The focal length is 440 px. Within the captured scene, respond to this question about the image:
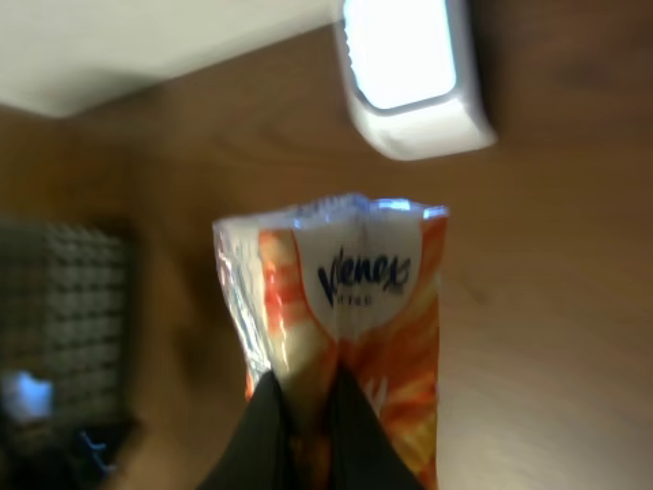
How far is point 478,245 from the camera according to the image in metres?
0.37

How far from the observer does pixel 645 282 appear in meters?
0.31

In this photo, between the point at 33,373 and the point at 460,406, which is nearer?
the point at 460,406

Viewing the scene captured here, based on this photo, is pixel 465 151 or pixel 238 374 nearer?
pixel 465 151

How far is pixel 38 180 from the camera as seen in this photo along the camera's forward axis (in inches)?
32.67

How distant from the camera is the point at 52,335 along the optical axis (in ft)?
1.70

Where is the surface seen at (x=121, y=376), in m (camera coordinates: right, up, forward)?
(-0.293, -0.188, 0.613)

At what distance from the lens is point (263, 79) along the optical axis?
0.52 metres

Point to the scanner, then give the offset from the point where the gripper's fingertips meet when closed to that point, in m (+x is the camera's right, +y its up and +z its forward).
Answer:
(408,68), offset (0.066, 0.165, 0.234)

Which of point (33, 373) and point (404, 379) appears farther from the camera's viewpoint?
point (33, 373)

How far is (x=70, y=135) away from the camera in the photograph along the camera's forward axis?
81.0 cm

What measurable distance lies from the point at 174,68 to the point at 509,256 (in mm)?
498

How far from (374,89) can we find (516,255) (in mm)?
170

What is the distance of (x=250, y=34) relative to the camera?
493 millimetres

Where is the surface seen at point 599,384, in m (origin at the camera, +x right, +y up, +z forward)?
(0.190, -0.098, 0.319)

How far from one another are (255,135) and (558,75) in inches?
12.48

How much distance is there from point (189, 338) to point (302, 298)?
0.54m

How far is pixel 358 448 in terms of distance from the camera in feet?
0.20

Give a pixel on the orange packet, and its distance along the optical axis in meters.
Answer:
[336,320], 0.086 meters
